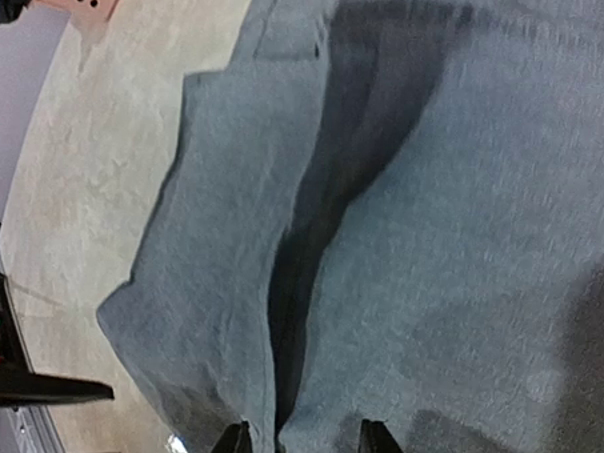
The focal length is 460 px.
Question: What's the depth to pixel (506, 315)?
Answer: 106mm

Question: From the camera, how far is pixel (391, 135)?
Answer: 136mm

Question: I want to know how far pixel (432, 53) is from the camera.
Answer: 130mm

Question: I want to know how far pixel (443, 192) is from the camera.
Answer: 123mm

Question: How far from the camera would you say pixel (344, 331) is?
Answer: 137mm

Question: Say how far pixel (450, 137) is from pixel (432, 53).
Answer: 29mm

Question: How far is pixel (34, 381) from where the picture was taken?
Answer: 130mm

